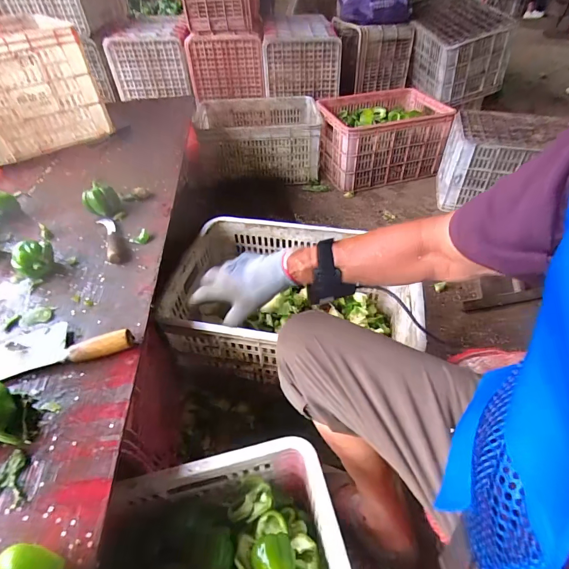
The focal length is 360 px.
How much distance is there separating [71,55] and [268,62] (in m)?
0.76

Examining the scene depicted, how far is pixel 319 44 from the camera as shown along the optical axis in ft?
4.71

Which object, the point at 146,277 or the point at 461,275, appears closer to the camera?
the point at 461,275

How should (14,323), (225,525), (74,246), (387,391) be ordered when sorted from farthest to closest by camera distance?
(74,246) → (14,323) → (225,525) → (387,391)

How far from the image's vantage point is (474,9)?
4.998 feet

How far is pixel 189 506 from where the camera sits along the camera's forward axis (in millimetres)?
559

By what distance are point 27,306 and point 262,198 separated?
3.467 ft

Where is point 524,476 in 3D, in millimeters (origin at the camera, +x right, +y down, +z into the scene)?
(151, 120, 224)

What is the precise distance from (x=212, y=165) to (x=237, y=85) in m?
0.43

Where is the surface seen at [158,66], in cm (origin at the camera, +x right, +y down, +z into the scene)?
(-57.0, -99.3, 159.1)

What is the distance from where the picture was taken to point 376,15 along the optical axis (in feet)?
4.64

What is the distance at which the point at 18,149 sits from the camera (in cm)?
99.4

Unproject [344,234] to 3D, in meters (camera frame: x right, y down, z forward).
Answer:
(0.147, -0.126, 0.862)

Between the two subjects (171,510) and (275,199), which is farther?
(275,199)

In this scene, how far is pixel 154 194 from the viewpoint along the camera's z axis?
0.90 metres

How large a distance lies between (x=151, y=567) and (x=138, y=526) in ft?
0.18

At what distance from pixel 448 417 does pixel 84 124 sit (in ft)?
3.86

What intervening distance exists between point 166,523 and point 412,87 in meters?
1.76

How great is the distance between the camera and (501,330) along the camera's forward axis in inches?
39.36

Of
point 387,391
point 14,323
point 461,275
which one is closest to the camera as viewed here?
point 461,275

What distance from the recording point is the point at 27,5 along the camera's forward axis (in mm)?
1485

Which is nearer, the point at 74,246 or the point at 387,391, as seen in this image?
the point at 387,391

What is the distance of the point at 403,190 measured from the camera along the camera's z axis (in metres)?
1.45
